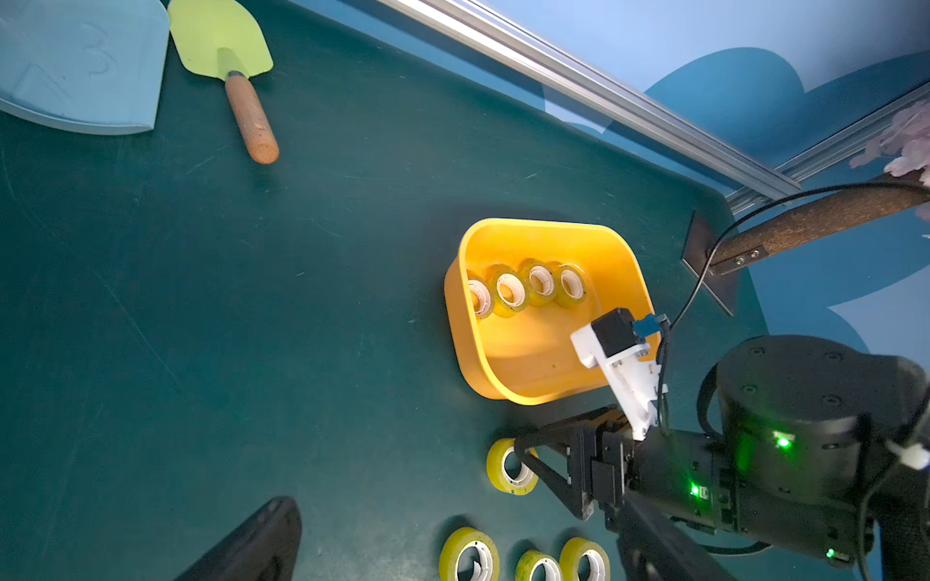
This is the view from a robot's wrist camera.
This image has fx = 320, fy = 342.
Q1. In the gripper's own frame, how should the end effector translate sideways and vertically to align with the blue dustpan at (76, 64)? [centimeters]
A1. Move 28.2 centimeters left and 13.1 centimeters up.

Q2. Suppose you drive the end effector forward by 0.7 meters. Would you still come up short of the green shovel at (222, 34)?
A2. no

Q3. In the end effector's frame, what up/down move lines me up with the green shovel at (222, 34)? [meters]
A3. You'd move 0.162 meters up.

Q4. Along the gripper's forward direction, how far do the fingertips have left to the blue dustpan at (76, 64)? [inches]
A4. About 9.0 inches.

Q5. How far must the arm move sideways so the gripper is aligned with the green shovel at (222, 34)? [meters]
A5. Should be 0.213 meters left.

